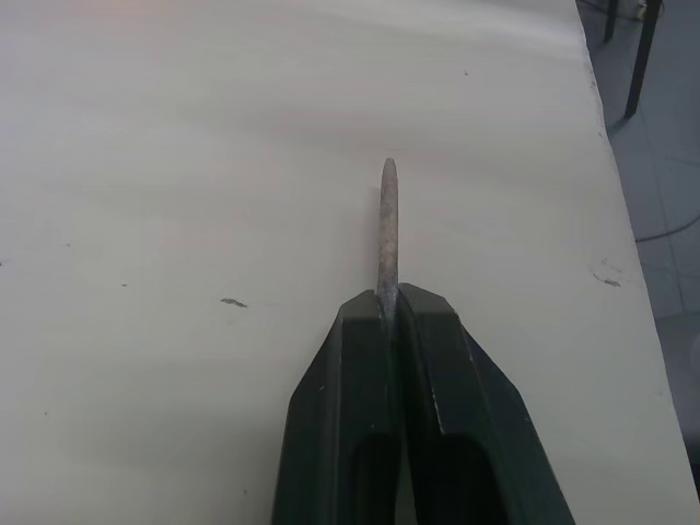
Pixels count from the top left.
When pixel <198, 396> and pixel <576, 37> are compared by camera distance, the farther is pixel <576, 37>.
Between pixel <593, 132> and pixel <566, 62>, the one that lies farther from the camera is pixel <566, 62>.
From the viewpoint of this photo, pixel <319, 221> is 120 millimeters away.
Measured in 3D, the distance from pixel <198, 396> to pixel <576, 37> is 215 millimeters.
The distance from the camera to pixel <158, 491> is 81 millimeters.
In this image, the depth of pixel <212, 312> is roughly 103 millimeters.
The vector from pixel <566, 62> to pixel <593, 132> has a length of 45 millimeters.
